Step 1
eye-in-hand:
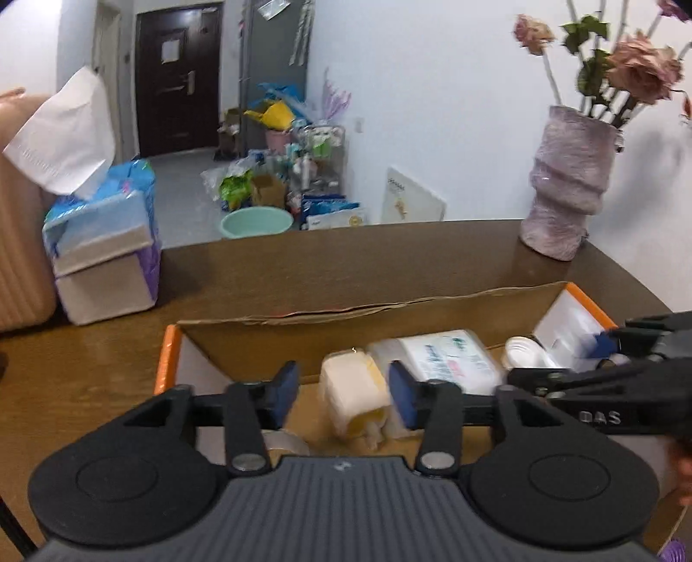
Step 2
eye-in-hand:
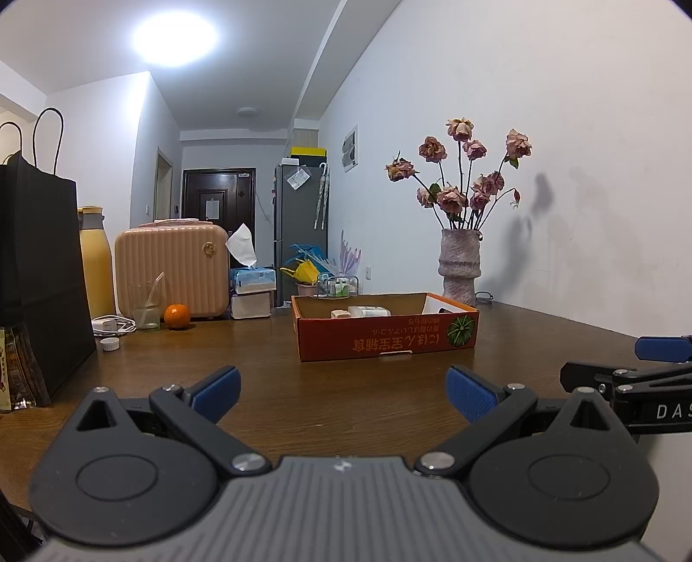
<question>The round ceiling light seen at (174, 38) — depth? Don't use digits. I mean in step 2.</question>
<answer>one hundred seventy-nine centimetres</answer>
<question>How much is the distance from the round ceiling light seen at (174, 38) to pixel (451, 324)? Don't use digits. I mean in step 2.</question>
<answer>two hundred ninety-seven centimetres</answer>
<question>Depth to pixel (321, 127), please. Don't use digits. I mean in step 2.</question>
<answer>three hundred sixty-four centimetres</answer>
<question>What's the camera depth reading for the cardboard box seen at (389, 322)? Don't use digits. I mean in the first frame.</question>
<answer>twenty-one centimetres</answer>
